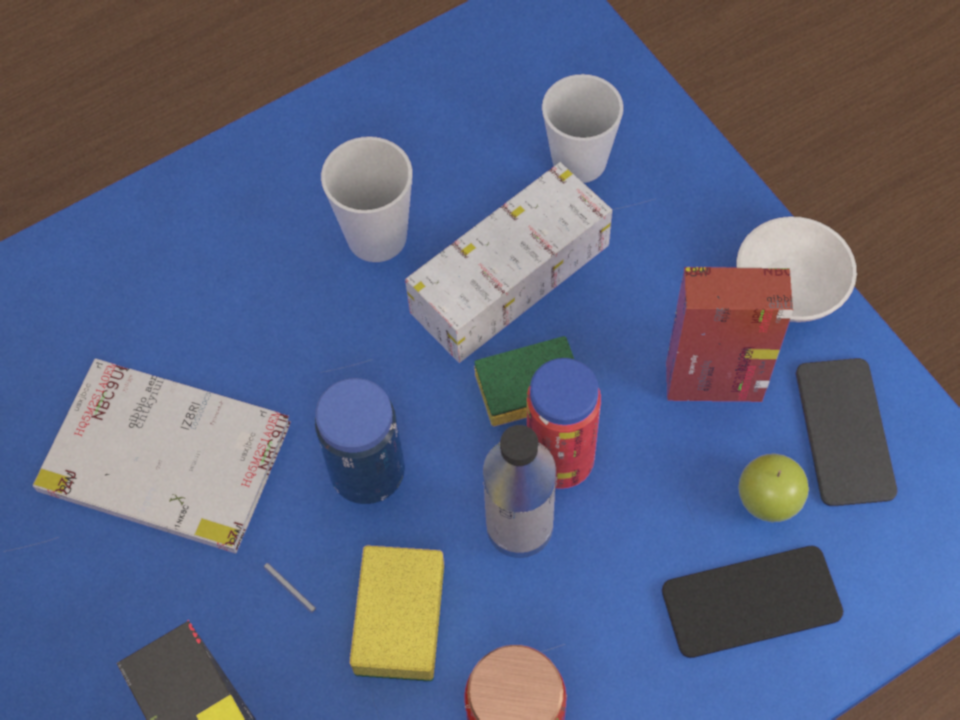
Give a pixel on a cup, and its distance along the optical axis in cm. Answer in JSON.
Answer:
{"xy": [582, 118], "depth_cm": 149.9}

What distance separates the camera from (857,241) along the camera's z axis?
227.2 centimetres

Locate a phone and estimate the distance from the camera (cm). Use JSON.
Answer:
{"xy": [846, 432], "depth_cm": 136.6}

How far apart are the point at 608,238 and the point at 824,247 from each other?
0.207 meters

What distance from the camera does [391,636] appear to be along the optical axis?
1.262m

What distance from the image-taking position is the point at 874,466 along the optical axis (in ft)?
4.431

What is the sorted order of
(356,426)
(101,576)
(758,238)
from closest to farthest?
(356,426)
(101,576)
(758,238)

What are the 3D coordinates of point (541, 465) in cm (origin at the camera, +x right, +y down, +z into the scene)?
(4.9, 8.4, 120.0)

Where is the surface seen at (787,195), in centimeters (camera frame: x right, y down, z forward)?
(47.4, -25.3, 231.1)

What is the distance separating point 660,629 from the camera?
1.297m

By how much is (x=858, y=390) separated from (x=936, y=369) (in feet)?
2.780

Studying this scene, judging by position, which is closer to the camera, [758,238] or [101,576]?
[101,576]

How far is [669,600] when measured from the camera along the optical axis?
130.0 centimetres

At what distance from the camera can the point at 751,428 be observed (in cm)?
137.9

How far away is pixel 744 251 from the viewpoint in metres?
1.425

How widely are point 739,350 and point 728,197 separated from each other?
0.814ft

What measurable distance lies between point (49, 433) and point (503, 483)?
0.462m

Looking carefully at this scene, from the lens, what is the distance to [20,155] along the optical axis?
7.813 feet

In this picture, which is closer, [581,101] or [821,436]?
[821,436]
